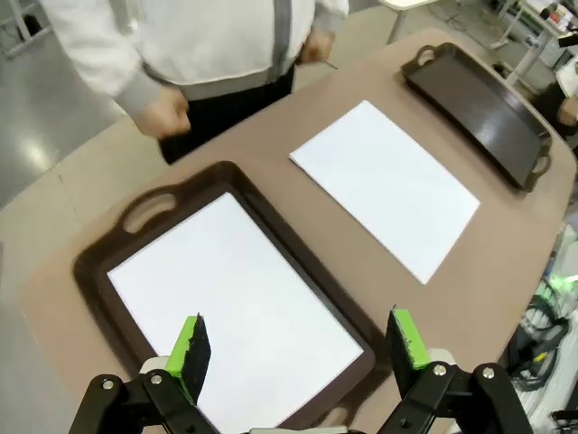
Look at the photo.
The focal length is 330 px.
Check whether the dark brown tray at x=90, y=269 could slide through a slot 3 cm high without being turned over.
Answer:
yes
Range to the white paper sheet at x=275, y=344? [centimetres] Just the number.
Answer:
39.9
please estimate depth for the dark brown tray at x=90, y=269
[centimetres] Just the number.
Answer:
40.0
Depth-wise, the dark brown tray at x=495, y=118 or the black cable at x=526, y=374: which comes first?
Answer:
black cable
